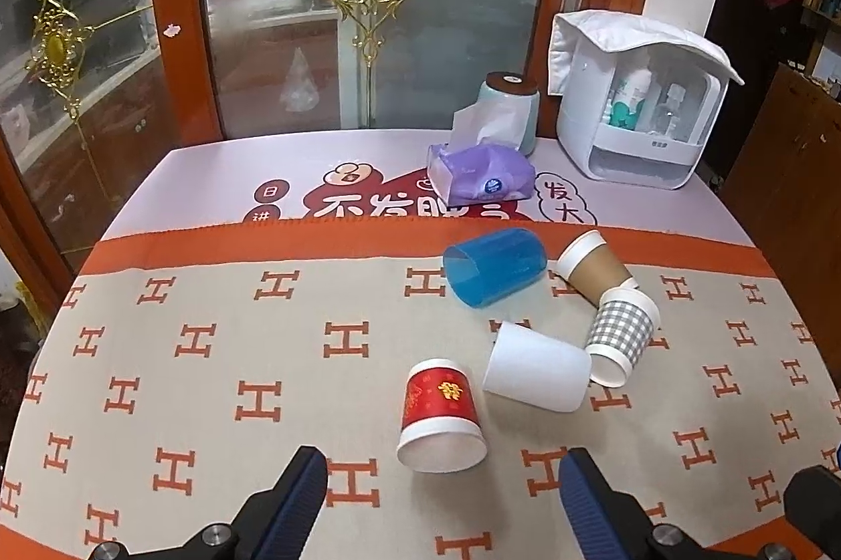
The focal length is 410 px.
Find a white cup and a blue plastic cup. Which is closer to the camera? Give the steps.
White cup: pixel (536, 370), depth ≈ 36.0 cm
Blue plastic cup: pixel (495, 265), depth ≈ 43.0 cm
Comparison: 36.0 < 43.0
Answer: white cup
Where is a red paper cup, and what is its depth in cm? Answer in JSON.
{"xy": [439, 419], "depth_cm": 30.8}
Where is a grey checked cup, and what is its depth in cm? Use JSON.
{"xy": [620, 339], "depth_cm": 38.0}
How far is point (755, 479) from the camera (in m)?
0.357
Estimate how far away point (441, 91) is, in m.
0.715
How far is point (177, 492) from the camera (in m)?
0.305
